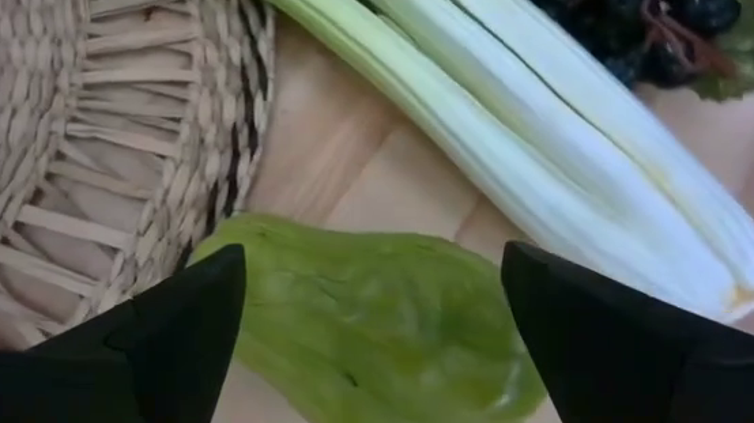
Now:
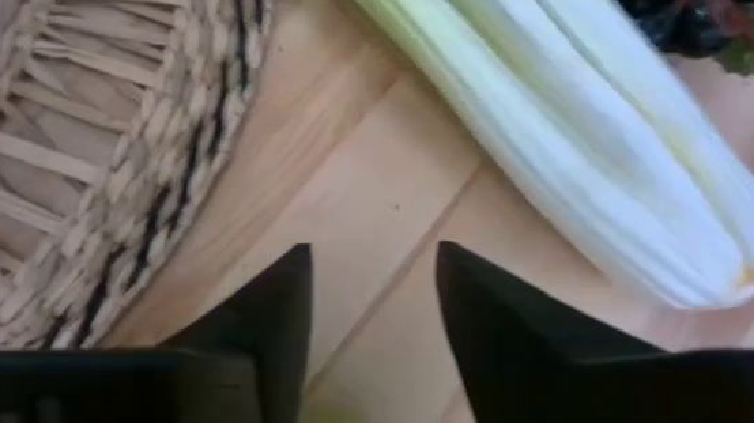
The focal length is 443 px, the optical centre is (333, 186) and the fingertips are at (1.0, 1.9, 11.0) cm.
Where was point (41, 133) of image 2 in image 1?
[75, 206]
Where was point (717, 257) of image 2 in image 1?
[709, 280]
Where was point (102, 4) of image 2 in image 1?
[124, 86]
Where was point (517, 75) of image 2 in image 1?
[507, 126]
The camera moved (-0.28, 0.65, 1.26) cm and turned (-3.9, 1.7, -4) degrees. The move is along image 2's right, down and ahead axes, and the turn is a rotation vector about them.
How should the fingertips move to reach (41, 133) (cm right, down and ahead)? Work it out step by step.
Same point in image 1: (75, 206)
Lens distortion: small
Corrected for the turn = (75, 206) rotated by (3.9, -1.7, 4) degrees = (57, 157)
Parallax in y = 157 - 133 = 24 px
Pixels from centre = 157 - 186 = -29 px
Depth = (focal length * move down - pixels from centre * move ahead) / parallax = (443 * 0.65 - (-29) * 1.26) / 24 = (287.95 - (-36.54)) / 24 = 324.49 / 24 = 13.5 cm
Right of the camera = (x - centre x) * depth / focal length = (41 - 333) * 13.5 / 443 = -8.9 cm
Down from the camera = (y - centre y) * depth / focal length = (133 - 186) * 13.5 / 443 = -1.6 cm
Offset = (right, down, depth) - fingertips = (-8.9, -1.6, 13.5) - (1.0, 1.9, 11.0) = (-9.9, -3.5, 2.5) cm
If I closed now, would that point be between the fingertips? no
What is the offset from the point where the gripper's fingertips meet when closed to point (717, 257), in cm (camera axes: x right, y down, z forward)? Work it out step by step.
Same point in image 1: (709, 280)
Lens distortion: small
Corrected for the turn = (709, 280) rotated by (3.9, -1.7, 4) degrees = (676, 272)
Parallax in x = 676 - 717 = -41 px
Pixels from centre = 676 - 333 = 343 px
Depth = (focal length * move right - pixels from centre * move ahead) / parallax = (443 * (-0.28) - 343 * 1.26) / (-41) = (-124.04 - 432.18) / (-41) = -556.22 / (-41) = 13.6 cm
Right of the camera ~ 12.0 cm
Down from the camera ~ 2.2 cm
Offset = (right, down, depth) - fingertips = (12.0, 2.2, 13.6) - (1.0, 1.9, 11.0) = (11.0, 0.3, 2.6) cm
If I closed now, would that point be between the fingertips? no
